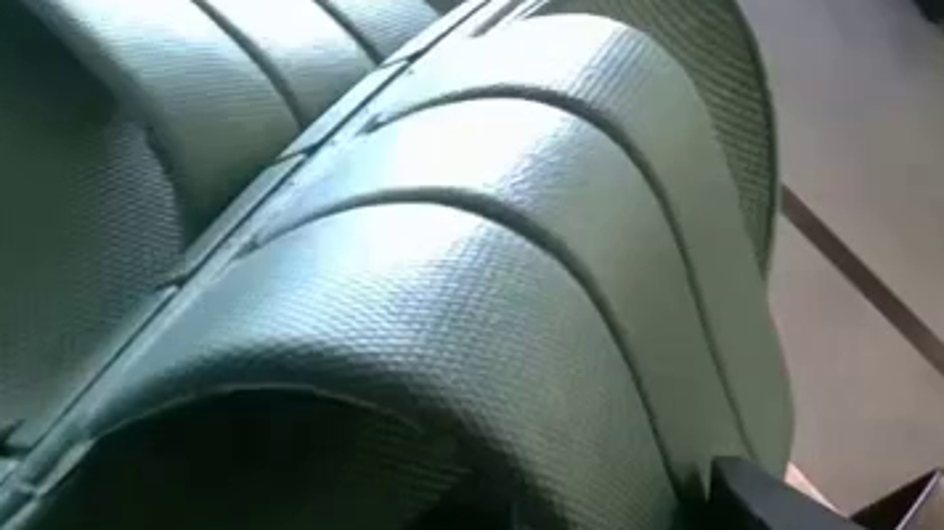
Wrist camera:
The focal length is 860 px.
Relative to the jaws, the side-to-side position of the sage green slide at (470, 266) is 2 cm to the left.
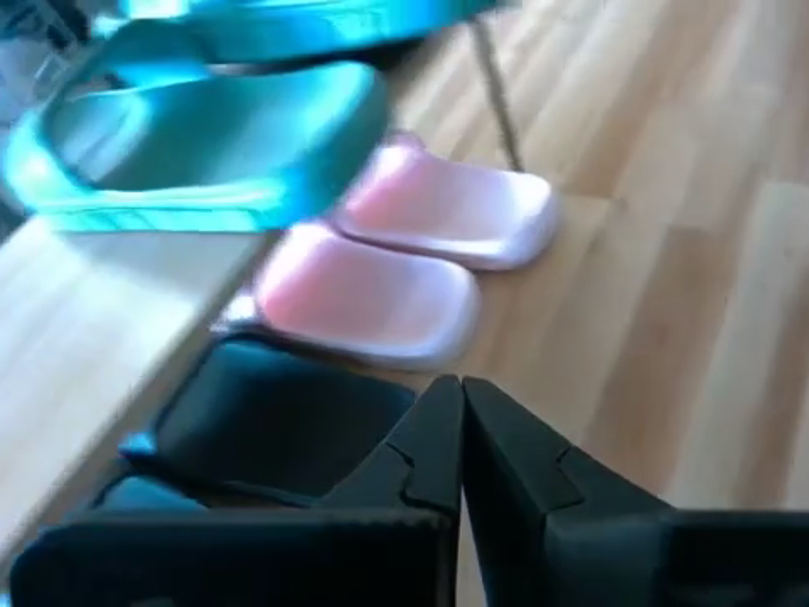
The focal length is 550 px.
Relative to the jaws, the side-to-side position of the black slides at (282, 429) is 9 cm to the left.
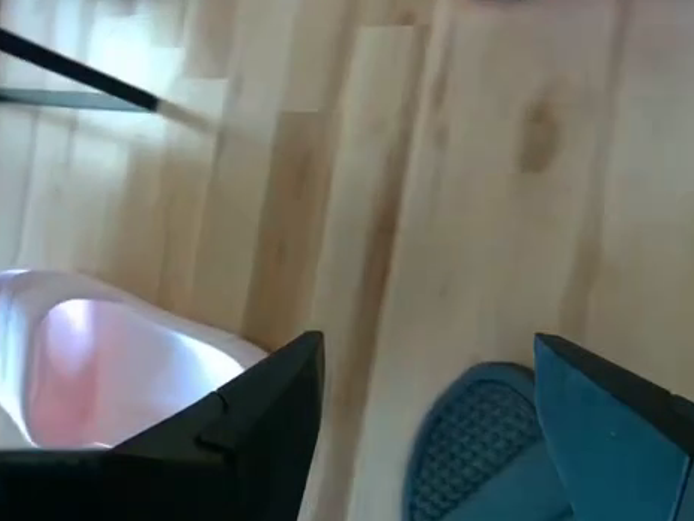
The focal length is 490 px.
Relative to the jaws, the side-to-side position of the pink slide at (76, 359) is 24 cm to the left.
